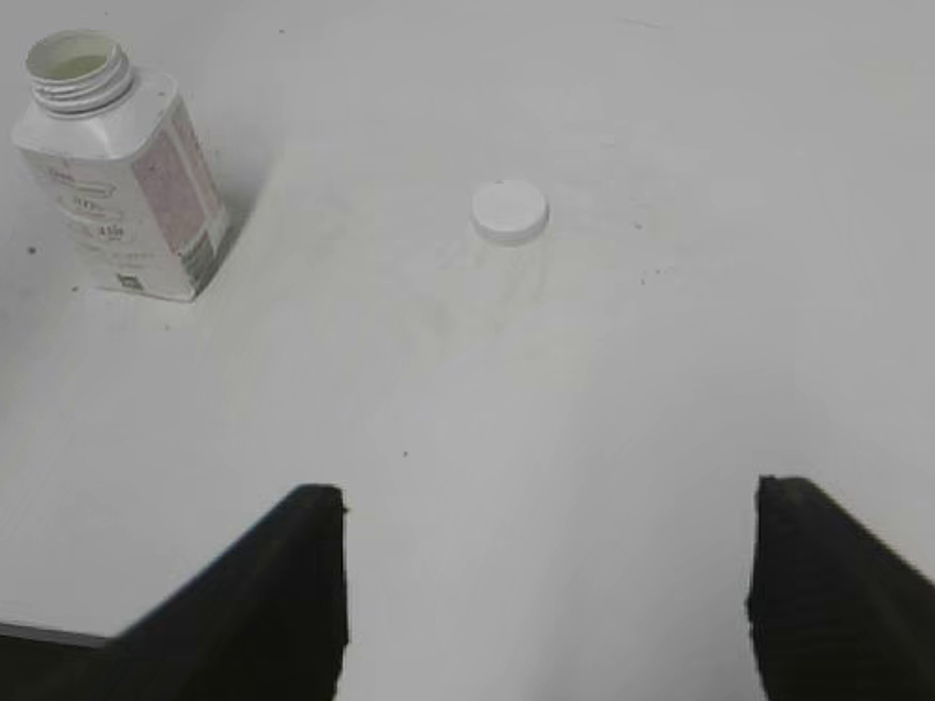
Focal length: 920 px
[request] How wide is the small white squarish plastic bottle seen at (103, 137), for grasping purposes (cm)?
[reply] I'd estimate 6.5 cm.
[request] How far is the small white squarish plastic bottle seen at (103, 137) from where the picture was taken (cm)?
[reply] 36.9 cm from the camera.
